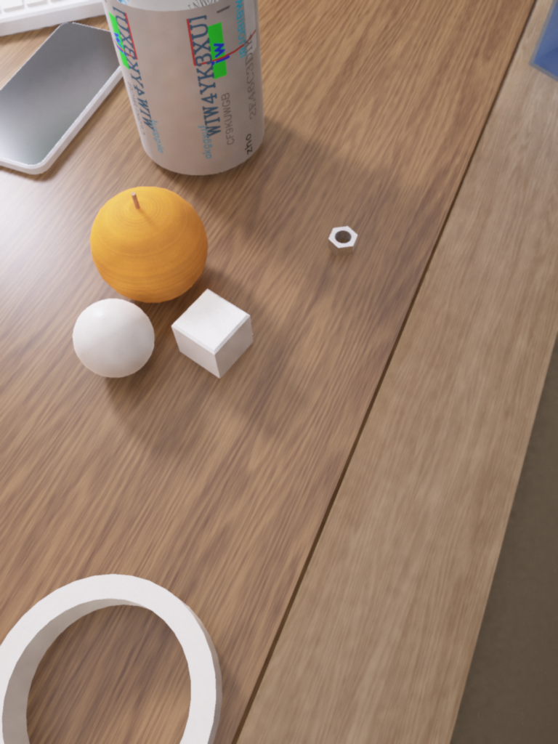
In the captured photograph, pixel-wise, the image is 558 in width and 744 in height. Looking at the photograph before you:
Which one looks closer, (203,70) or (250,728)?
(203,70)

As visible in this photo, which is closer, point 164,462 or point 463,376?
point 164,462

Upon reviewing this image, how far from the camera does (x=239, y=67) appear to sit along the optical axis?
1.122 feet

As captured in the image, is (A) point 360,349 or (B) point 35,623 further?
(A) point 360,349

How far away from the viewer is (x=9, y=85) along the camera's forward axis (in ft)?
1.45

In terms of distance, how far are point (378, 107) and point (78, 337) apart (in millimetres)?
284

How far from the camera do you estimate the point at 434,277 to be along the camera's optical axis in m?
1.15

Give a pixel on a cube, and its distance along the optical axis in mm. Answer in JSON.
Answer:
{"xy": [213, 333], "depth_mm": 308}

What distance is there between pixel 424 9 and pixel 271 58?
0.465ft

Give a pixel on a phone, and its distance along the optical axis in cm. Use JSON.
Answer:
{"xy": [55, 96], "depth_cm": 43.4}

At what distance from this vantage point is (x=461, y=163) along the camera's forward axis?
0.40 metres

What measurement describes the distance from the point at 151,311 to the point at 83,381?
0.190ft

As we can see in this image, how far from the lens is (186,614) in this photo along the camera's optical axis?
0.25 meters

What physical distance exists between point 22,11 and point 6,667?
0.49 meters

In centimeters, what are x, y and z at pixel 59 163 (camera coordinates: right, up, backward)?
(-15.6, 14.8, -41.2)

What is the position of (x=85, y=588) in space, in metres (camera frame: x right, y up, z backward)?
(-0.085, -0.095, -0.255)

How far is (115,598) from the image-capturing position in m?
0.25

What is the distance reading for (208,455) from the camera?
30.8 cm

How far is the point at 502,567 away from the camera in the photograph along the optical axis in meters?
0.86
